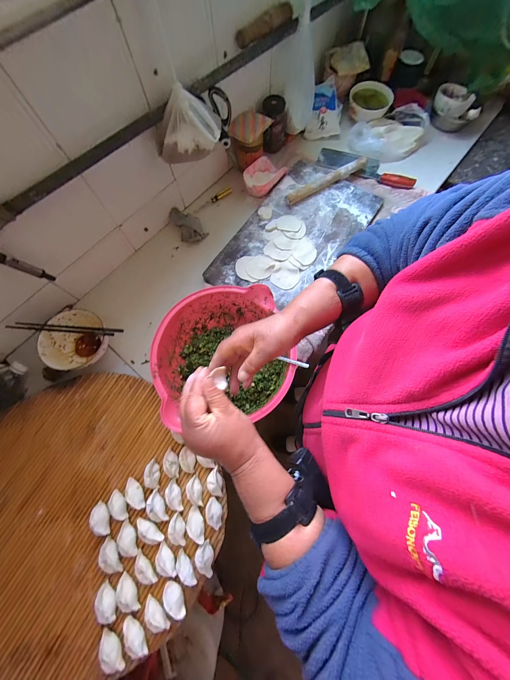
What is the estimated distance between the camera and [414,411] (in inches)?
8.75

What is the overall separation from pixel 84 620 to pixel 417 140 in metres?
1.490

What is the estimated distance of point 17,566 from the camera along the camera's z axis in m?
0.448

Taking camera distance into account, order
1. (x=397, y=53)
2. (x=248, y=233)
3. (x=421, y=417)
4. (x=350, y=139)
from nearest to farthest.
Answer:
(x=421, y=417) → (x=248, y=233) → (x=350, y=139) → (x=397, y=53)

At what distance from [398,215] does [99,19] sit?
531 millimetres

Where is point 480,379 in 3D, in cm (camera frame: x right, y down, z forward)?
(16.6, 2.9, 18.1)

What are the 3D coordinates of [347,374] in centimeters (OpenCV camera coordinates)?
(10.2, 3.8, 27.2)

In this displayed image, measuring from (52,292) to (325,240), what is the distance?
688 mm

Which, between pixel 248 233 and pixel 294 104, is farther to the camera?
pixel 294 104

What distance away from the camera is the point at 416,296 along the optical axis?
0.760 ft

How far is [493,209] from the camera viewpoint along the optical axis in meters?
0.201

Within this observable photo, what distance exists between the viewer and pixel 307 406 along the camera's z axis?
0.383m

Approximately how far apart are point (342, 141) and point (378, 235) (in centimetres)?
73.7

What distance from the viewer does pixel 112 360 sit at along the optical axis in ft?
1.902

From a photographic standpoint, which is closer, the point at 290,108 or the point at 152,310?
the point at 152,310

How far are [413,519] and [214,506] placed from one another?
0.391 metres

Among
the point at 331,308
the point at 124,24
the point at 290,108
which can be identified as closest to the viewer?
the point at 331,308

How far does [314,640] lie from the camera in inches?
8.69

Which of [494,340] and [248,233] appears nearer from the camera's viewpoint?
[494,340]

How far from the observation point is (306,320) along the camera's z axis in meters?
0.331

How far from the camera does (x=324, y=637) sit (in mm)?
219

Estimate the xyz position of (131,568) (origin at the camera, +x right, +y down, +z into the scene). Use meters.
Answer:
(-0.226, 0.415, 0.448)

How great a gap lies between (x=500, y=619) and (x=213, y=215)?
0.827 meters
